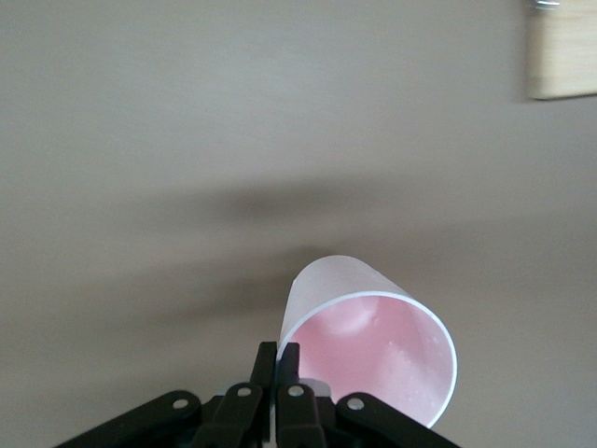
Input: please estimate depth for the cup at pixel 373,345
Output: It's roughly 20.9cm from the lens.
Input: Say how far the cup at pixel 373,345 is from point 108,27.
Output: ~27.2cm
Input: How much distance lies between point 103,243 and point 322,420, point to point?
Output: About 23.6cm, straight-line.
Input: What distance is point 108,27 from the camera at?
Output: The depth is 24.5cm.
